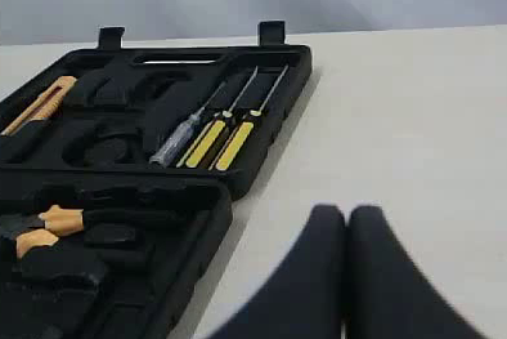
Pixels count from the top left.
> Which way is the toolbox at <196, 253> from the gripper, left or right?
left
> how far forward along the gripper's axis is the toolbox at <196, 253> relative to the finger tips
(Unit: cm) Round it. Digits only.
21
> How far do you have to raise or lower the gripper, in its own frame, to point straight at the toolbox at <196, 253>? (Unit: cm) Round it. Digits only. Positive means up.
-14
